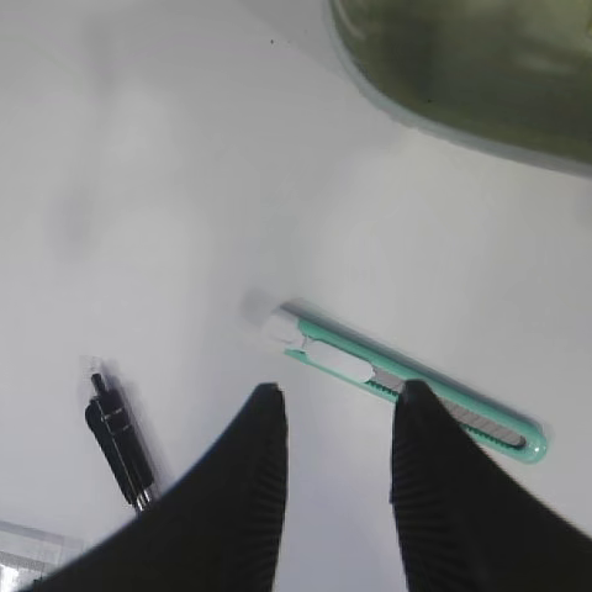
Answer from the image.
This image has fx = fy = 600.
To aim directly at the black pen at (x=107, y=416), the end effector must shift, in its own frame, down.
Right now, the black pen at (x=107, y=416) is 6.3 inches from the gripper tips.
